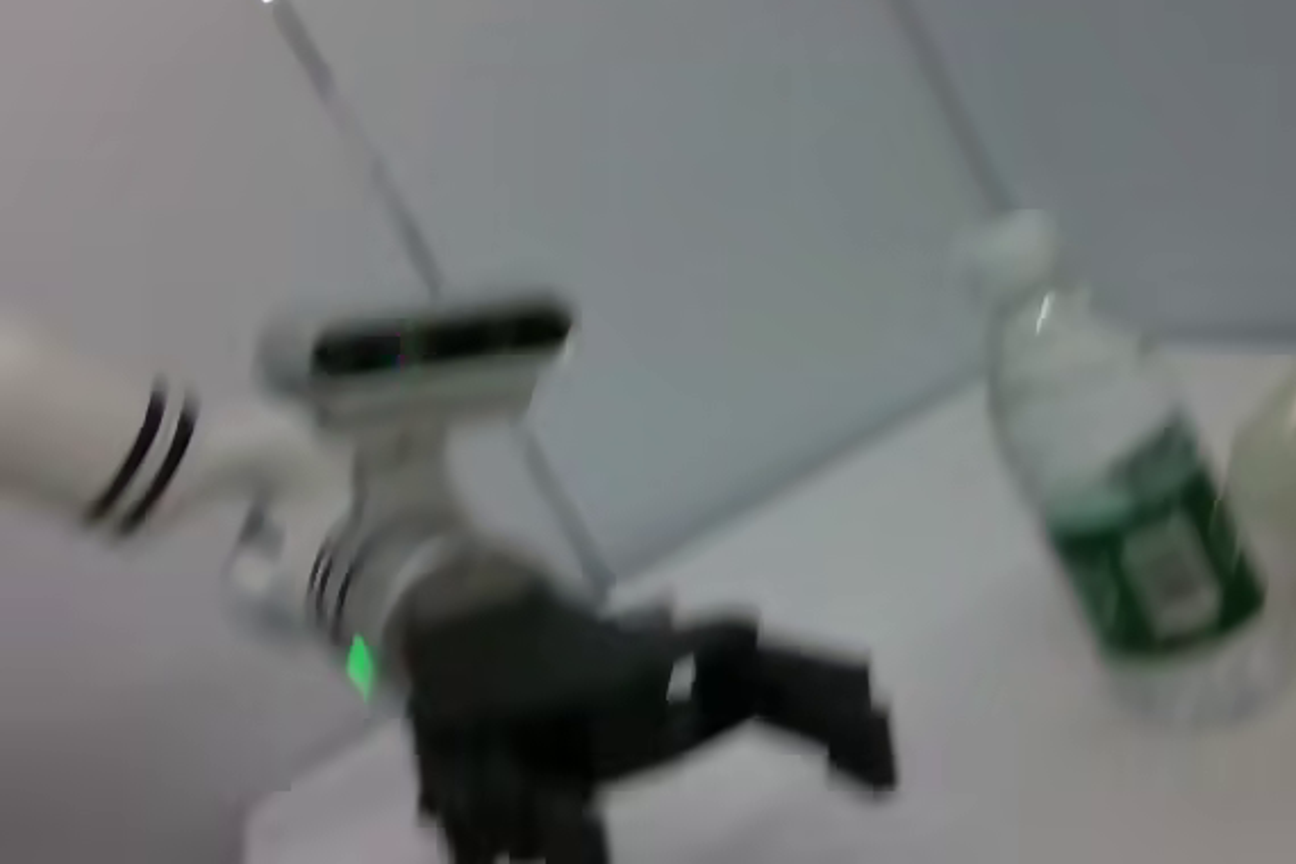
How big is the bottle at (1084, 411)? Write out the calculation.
Actual size ≈ 17.3 cm
Edge pixels: (998, 223), (1225, 720)
Apparent size = √((1225 − 998)² + (720 − 223)²) = 546 px
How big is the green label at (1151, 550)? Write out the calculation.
Actual size ≈ 6.2 cm
Edge pixels: (1112, 471), (1197, 645)
Apparent size = √((1197 − 1112)² + (645 − 471)²) = 194 px
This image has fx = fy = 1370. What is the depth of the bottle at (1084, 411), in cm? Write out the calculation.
Depth = focal length × actual size / apparent size = 1370 × 17.3 / 546 = 43.4 cm
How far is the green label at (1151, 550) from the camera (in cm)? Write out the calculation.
Depth = focal length × actual size / apparent size = 1370 × 6.2 / 194 = 43.8 cm
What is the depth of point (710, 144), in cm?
86.5
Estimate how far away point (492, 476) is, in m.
0.839
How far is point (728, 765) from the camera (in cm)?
56.7
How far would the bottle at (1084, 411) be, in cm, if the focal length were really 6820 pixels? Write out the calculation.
Depth = focal length × actual size / apparent size = 6820 × 17.3 / 546 = 216.1 cm
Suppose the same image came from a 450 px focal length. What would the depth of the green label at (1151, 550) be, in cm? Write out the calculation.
Depth = focal length × actual size / apparent size = 450 × 6.2 / 194 = 14.4 cm
